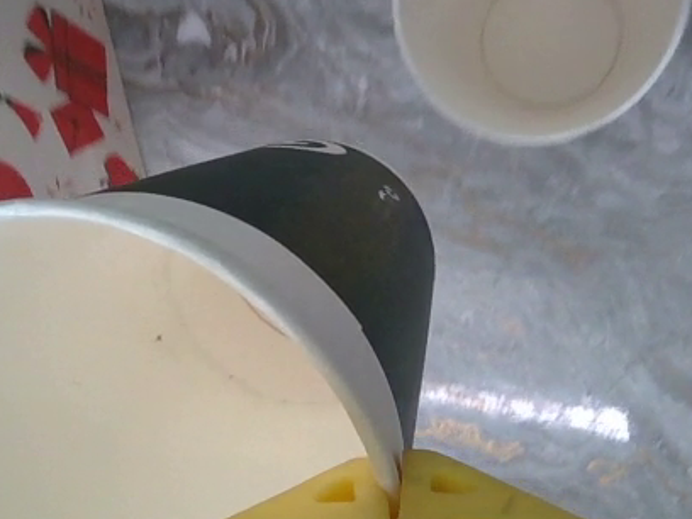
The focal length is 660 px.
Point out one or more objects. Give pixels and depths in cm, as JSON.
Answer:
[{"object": "takeout coffee", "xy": [333, 239], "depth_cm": 10.0}]

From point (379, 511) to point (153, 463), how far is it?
0.084 m

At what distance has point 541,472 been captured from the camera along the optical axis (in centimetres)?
35.0

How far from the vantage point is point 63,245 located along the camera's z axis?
0.118 meters

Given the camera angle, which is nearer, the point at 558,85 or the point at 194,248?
the point at 194,248

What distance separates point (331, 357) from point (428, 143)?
27.5cm

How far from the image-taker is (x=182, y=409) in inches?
6.04

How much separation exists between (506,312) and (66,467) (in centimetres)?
25.0

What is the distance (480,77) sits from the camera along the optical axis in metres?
0.285

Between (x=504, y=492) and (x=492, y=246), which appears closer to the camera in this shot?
(x=504, y=492)

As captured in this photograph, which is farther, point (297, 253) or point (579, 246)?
point (579, 246)

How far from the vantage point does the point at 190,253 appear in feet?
0.247

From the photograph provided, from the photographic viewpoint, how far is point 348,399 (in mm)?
77

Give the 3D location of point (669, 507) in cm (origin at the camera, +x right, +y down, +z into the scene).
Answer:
(16.5, 12.7, 33.1)

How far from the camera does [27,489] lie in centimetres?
12.6

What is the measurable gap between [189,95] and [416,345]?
0.306 metres

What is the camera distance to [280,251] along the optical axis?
0.282ft

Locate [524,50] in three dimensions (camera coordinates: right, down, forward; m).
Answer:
(0.081, -0.095, 0.292)
